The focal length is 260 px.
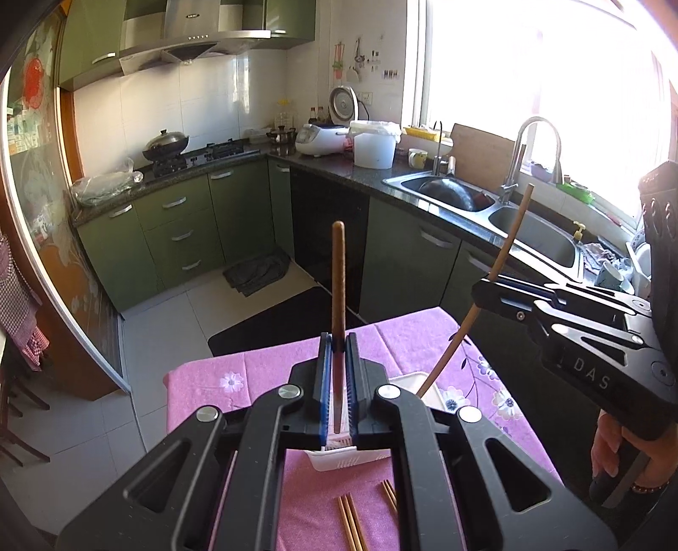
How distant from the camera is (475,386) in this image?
39.4 centimetres

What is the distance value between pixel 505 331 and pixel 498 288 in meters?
0.729

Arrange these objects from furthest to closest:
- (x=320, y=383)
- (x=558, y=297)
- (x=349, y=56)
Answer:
(x=349, y=56) > (x=558, y=297) > (x=320, y=383)

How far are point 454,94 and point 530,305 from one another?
149.6cm

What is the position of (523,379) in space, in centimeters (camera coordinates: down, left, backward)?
(34.7, -63.8, -67.3)

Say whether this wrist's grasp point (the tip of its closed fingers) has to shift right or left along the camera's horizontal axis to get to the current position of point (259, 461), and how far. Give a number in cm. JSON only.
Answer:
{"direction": "left", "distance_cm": 1.8}

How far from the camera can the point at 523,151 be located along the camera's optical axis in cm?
82.8

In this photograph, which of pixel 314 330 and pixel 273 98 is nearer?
pixel 314 330

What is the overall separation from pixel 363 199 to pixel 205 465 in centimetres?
101.8

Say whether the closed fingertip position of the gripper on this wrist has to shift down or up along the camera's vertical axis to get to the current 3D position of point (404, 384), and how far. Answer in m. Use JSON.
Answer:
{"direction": "down", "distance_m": 0.078}

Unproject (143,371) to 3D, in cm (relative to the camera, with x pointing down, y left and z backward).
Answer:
(52.0, 106.7, -107.7)

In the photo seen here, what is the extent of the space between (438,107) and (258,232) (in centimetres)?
142.1

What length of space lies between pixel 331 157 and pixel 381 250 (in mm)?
621

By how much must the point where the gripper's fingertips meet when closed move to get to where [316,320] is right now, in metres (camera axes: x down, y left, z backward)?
(0.202, 0.109, -1.308)

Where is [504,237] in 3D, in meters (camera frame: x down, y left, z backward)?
(-0.121, -0.504, -0.660)

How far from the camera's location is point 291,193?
1421 millimetres

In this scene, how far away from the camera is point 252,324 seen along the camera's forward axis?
4.600 feet

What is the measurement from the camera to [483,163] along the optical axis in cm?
98.4

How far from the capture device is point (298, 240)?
5.201 feet

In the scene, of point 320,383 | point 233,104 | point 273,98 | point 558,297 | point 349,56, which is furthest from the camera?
point 273,98

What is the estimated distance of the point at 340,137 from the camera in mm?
1245

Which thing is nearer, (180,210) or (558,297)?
(558,297)

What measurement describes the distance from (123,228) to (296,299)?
3.755ft

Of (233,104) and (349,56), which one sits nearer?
(349,56)

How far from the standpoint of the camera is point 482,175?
39.25 inches

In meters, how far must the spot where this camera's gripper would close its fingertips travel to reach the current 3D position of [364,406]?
0.056

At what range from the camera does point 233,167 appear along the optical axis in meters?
1.372
